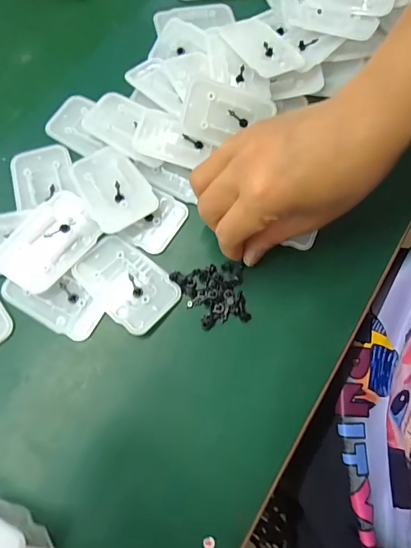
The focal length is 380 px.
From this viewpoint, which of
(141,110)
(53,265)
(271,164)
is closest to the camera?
(271,164)

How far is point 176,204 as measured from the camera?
0.912ft

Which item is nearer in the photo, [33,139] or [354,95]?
[354,95]

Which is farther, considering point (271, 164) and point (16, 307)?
point (16, 307)

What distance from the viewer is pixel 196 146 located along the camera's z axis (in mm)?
284

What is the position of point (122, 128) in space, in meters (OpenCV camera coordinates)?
(-0.061, -0.109, 0.288)

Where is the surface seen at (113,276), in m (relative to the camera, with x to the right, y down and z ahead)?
(-0.061, 0.001, 0.261)

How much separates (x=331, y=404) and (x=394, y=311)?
9.1 centimetres

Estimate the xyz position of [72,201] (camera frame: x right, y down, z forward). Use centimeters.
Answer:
(-9.3, -5.1, 27.4)

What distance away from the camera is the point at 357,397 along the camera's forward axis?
28.2 centimetres

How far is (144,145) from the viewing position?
11.07 inches

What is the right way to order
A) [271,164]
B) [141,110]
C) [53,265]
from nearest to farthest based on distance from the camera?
[271,164]
[53,265]
[141,110]

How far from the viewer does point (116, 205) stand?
0.270m

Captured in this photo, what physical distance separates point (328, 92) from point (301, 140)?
139mm

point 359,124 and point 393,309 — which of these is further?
point 393,309

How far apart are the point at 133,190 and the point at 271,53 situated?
0.148 m

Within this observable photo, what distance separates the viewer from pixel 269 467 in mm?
272

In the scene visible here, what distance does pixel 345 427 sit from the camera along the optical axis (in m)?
0.275

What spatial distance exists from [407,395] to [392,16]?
29.9 cm

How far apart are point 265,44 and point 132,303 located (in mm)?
222

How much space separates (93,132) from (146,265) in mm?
112

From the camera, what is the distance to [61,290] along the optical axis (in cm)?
26.2

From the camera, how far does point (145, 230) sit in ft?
0.901
